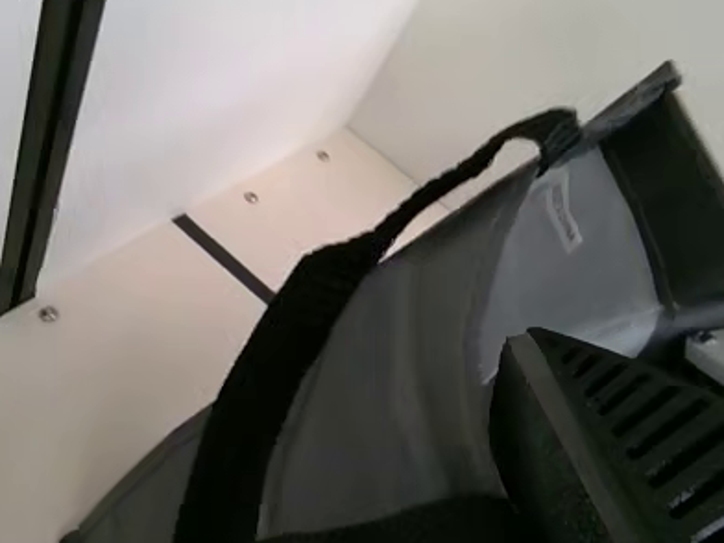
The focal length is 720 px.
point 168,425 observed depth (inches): 19.9
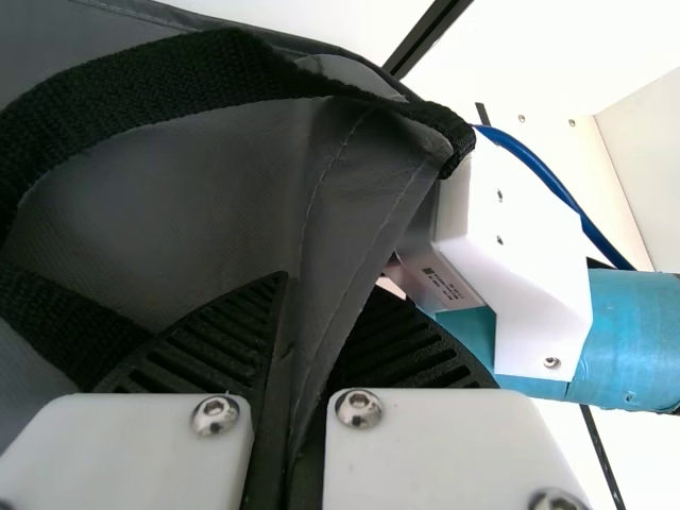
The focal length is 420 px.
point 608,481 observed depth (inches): 19.5
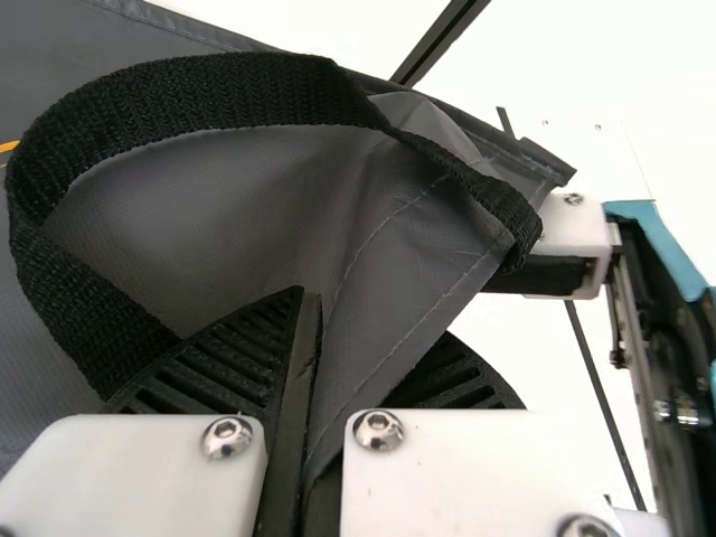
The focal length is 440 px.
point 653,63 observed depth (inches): 23.0
